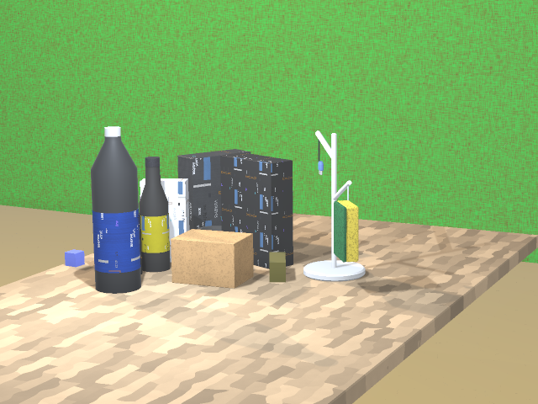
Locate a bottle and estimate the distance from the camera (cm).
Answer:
(154,220), 231.3 cm

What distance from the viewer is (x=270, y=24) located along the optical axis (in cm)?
569.7

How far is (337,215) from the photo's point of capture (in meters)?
2.157

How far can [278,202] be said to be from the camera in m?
2.327

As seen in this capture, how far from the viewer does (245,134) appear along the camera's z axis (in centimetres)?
587.6

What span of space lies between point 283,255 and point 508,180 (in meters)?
3.138

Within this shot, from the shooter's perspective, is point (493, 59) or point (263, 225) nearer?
point (263, 225)

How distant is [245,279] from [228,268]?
0.063 metres

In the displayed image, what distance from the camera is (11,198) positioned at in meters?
6.723

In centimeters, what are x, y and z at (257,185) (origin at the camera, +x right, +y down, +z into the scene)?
(-2.3, -3.3, 233.7)

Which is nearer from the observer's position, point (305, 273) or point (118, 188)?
point (118, 188)

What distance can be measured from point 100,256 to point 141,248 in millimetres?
150

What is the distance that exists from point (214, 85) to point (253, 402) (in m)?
4.407

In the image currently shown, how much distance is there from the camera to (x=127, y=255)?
2169 millimetres

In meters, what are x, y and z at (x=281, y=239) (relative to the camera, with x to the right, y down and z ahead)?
(0.025, 0.077, 2.346)

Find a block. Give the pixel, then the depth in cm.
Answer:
(74, 257), 238.0 cm

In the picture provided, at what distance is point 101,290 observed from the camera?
2186 mm

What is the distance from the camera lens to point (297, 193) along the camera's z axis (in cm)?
578.7

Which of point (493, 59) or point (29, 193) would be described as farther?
point (29, 193)
